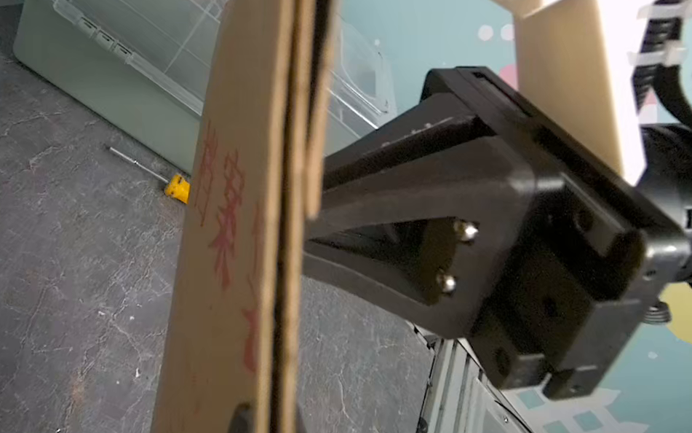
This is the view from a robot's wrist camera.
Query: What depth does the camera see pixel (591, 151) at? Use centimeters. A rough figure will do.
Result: About 16cm
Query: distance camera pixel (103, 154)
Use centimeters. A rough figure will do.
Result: About 51cm
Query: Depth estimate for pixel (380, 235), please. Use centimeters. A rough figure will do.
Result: About 18cm
